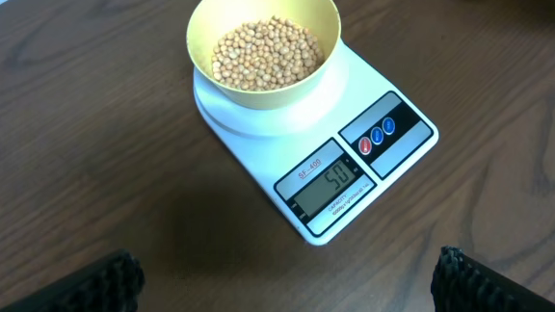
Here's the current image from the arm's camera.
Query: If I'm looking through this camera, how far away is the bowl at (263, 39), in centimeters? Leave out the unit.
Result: 28.0
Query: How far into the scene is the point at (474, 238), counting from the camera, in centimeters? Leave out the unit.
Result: 24.5
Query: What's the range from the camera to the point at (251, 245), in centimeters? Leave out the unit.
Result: 25.8
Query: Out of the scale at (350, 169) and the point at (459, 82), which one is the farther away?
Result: point at (459, 82)
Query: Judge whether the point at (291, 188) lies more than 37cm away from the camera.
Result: no
